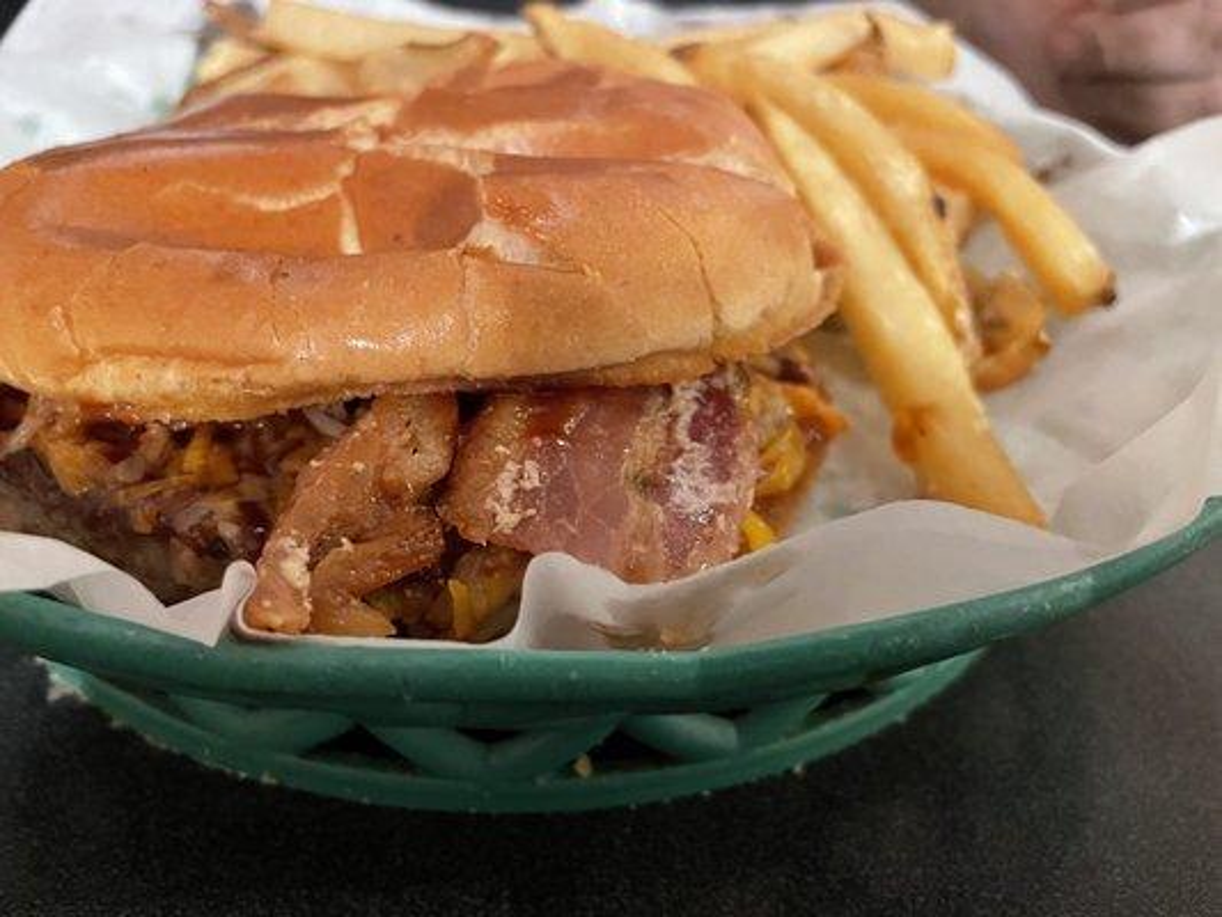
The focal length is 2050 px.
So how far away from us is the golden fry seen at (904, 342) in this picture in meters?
Its depth is about 0.328m.
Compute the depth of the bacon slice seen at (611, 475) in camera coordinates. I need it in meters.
The camera is 0.279m from the bacon slice seen at (611, 475).
